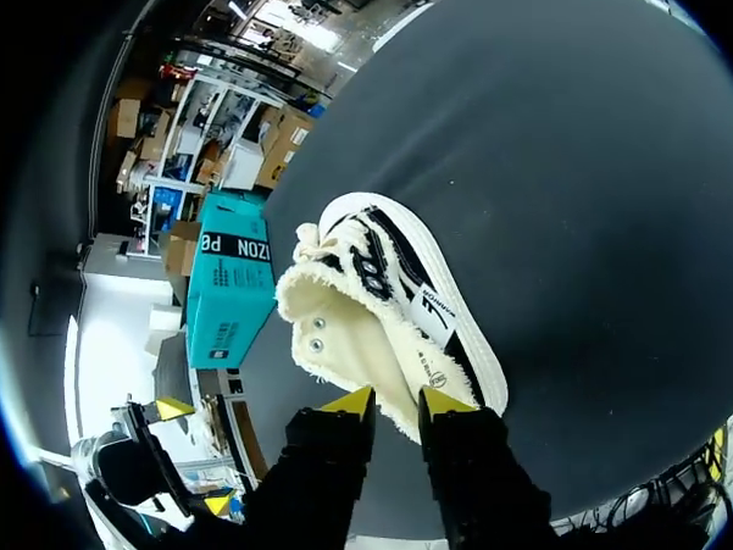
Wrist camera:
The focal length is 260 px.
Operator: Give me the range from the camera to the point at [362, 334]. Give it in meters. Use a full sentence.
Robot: Seen from the camera, the point at [362, 334] lies at a depth of 0.199 m.
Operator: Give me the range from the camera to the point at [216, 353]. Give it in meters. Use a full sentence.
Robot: Seen from the camera, the point at [216, 353] lies at a depth of 0.512 m.
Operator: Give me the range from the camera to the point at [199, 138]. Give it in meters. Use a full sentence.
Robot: Seen from the camera, the point at [199, 138] lies at a depth of 1.864 m.
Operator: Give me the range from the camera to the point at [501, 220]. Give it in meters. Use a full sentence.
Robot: Seen from the camera, the point at [501, 220] lies at a depth of 0.180 m.
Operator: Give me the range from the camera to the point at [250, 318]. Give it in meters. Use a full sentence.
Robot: Seen from the camera, the point at [250, 318] lies at a depth of 0.459 m.
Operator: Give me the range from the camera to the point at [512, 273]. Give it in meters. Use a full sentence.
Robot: Seen from the camera, the point at [512, 273] lies at a depth of 0.169 m.
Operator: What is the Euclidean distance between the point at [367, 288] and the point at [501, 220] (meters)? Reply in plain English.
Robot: Straight-line distance, the point at [367, 288] to the point at [501, 220]: 0.124 m.
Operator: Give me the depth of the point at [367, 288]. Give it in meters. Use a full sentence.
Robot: From the look of it, the point at [367, 288] is 0.139 m from the camera.
